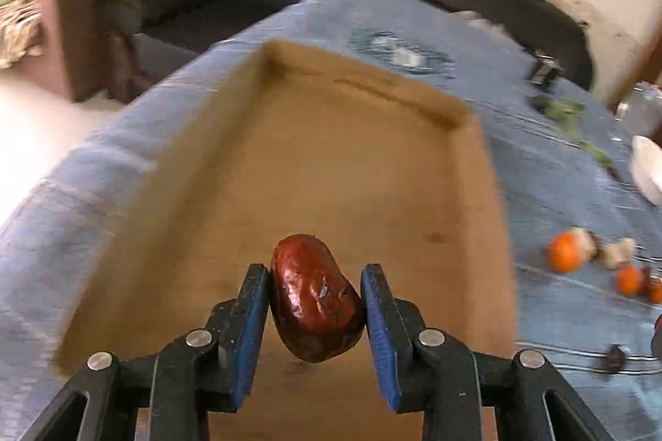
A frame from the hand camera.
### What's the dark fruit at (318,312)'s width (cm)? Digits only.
2.8

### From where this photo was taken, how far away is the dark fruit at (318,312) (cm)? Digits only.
10.0

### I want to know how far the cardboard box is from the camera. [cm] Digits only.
25.7

